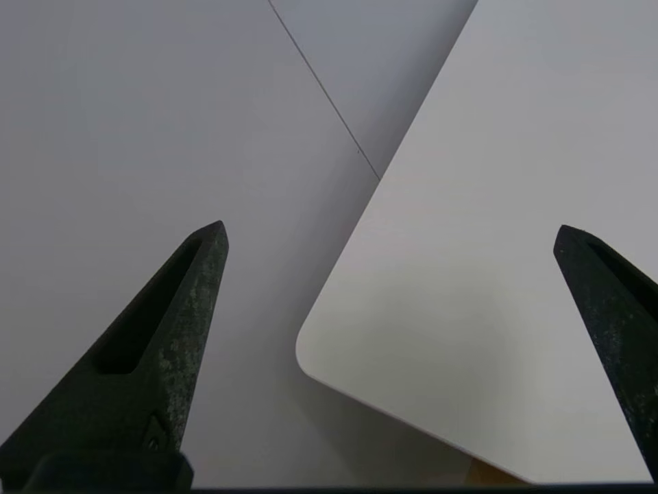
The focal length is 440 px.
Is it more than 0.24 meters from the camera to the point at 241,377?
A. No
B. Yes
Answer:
B
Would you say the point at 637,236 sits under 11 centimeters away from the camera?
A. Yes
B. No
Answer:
B
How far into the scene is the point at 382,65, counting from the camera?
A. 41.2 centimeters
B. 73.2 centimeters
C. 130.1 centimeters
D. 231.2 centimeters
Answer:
A
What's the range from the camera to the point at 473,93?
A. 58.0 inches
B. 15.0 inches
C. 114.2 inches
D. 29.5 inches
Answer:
B
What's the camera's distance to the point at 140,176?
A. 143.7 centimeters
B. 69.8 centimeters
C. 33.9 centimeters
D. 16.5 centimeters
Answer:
C
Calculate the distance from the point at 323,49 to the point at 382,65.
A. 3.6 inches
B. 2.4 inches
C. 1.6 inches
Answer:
B
